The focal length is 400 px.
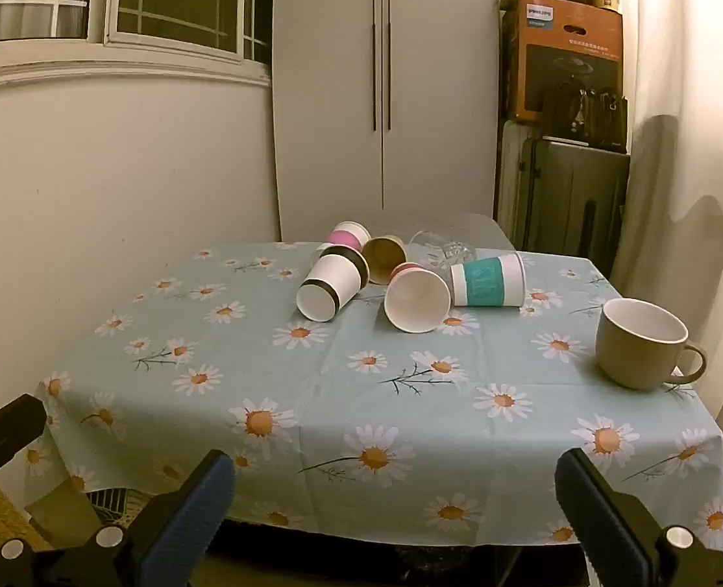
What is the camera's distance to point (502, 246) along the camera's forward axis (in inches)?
34.85

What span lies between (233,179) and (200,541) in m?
1.596

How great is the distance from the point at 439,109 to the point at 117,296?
1.418 m

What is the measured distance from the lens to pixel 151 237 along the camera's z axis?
3.457ft

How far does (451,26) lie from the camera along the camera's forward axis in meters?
1.417

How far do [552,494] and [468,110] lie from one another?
1626 mm

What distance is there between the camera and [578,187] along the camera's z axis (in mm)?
1128

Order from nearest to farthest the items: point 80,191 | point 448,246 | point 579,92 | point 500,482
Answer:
point 500,482 < point 448,246 < point 80,191 < point 579,92

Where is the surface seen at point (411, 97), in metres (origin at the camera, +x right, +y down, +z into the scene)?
(0.198, -0.862, 1.584)

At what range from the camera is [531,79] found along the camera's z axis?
3.992 feet

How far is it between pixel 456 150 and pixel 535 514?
159.8 cm

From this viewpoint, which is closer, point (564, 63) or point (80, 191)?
point (80, 191)

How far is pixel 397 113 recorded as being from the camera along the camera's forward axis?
1624 mm

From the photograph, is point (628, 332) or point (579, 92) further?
point (579, 92)

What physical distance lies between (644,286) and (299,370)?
1.084 metres

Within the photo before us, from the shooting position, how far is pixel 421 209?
178.1cm

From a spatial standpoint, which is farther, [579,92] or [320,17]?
[320,17]

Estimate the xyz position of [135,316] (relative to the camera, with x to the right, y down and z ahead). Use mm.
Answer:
(-345, 25, 540)

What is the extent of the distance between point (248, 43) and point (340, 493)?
5.843 feet

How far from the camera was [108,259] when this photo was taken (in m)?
0.875

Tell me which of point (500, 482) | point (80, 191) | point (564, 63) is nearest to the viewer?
point (500, 482)

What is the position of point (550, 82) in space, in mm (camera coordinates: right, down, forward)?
(660, -803, 1198)

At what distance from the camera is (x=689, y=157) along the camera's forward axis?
29.57 inches
